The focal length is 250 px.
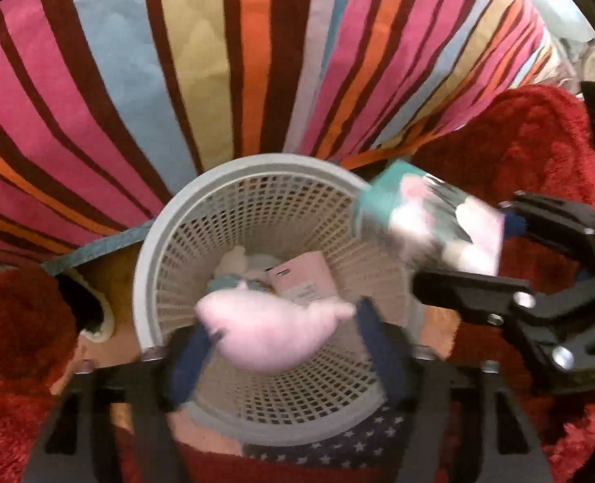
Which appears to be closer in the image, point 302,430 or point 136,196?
point 302,430

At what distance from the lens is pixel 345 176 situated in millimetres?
223

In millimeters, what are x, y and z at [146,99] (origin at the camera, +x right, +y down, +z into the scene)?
(-94, -90, 119)

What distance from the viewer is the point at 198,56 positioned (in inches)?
4.24

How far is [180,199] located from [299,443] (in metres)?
0.212

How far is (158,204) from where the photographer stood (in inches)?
9.59

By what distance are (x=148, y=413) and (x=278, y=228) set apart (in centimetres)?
24.2

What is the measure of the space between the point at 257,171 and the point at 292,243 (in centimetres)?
11.8

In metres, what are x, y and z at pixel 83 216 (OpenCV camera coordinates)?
(-0.218, -0.027, 0.188)

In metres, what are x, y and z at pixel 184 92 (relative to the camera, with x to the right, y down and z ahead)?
(-0.070, -0.096, 0.128)

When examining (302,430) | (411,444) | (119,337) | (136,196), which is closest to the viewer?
(411,444)

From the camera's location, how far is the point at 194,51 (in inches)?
4.07

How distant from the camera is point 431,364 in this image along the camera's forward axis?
69mm

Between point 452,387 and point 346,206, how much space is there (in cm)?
20.0

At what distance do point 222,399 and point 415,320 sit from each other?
176mm

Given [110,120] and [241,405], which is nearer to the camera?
[110,120]

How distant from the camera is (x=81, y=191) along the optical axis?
15.6 centimetres

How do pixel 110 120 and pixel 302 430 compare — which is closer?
pixel 110 120

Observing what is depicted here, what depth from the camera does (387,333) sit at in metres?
0.087

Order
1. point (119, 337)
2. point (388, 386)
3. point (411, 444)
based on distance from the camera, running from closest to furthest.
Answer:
point (411, 444), point (388, 386), point (119, 337)

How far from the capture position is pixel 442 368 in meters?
0.066

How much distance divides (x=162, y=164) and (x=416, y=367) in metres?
0.224

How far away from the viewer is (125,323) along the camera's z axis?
1.193 feet
